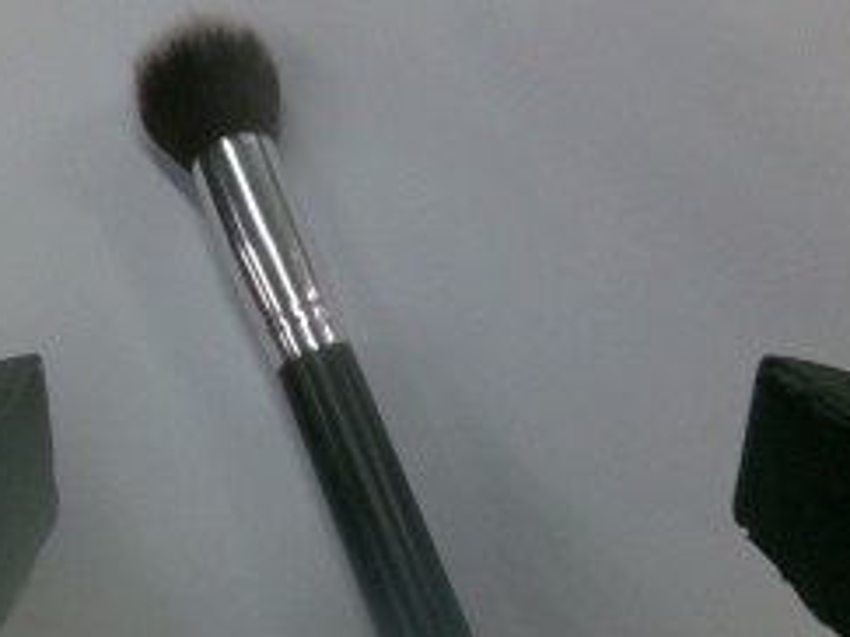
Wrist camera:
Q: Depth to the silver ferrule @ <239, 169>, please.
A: roughly 163 millimetres
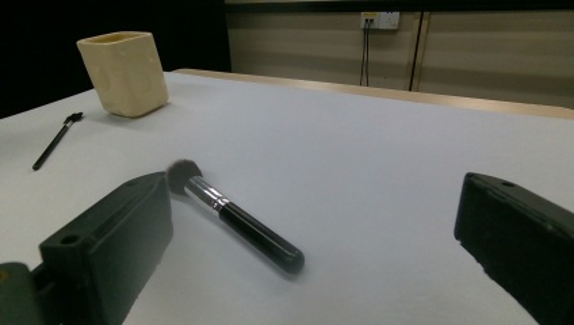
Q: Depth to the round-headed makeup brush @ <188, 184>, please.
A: roughly 259 millimetres
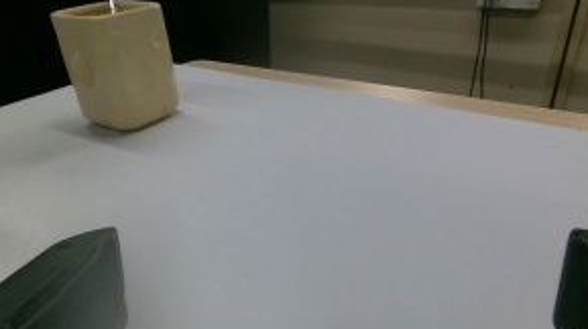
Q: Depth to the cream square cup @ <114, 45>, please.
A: roughly 392 millimetres
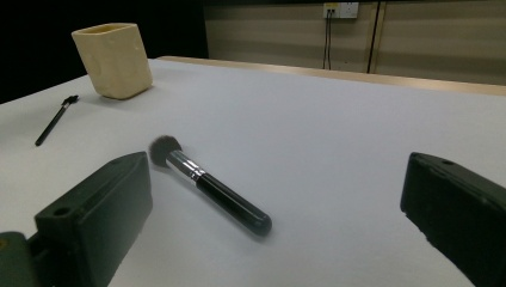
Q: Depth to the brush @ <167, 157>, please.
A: roughly 262 millimetres
